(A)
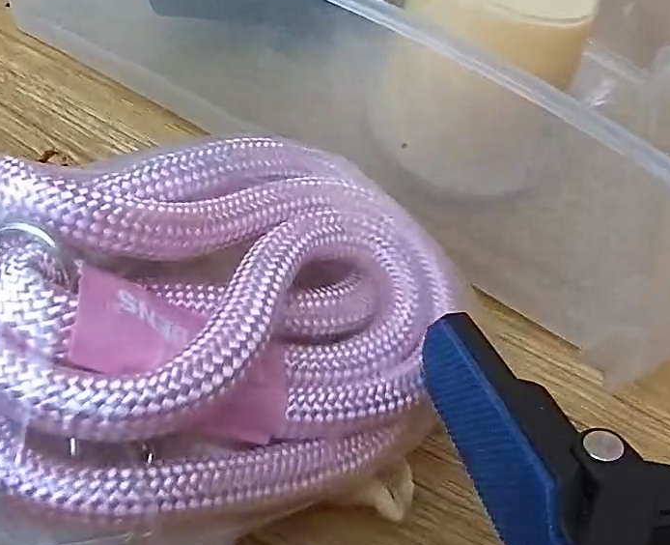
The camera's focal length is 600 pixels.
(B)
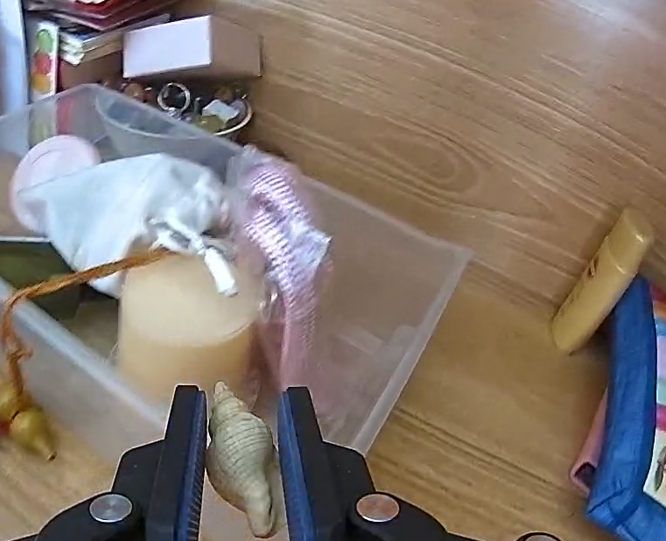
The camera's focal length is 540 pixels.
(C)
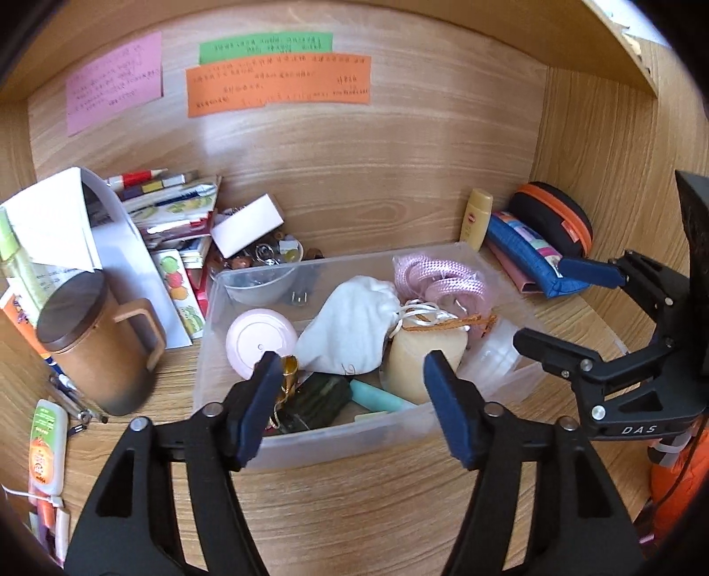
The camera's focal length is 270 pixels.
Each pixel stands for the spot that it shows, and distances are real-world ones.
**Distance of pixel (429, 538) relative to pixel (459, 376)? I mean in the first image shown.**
5.8cm or so.

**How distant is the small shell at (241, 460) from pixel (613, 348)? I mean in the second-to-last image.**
I get 26.7cm.

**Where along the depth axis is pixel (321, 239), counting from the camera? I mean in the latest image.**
It's roughly 36.0cm from the lens.

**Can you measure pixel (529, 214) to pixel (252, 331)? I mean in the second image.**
About 24.1cm.

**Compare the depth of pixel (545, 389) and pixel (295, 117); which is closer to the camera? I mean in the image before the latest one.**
Pixel (545, 389) is nearer the lens.

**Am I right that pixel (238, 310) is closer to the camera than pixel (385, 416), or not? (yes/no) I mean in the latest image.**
No.

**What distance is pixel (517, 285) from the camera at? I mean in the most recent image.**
It's roughly 34.1cm from the lens.

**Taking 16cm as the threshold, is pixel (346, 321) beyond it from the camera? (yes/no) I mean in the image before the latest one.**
Yes.

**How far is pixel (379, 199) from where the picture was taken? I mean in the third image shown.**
35.2cm.

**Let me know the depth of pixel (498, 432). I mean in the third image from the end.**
Pixel (498, 432) sits about 8.9cm away.

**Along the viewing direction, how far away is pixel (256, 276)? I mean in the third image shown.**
Close to 24.0cm.

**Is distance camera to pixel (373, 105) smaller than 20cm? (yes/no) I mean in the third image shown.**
No.

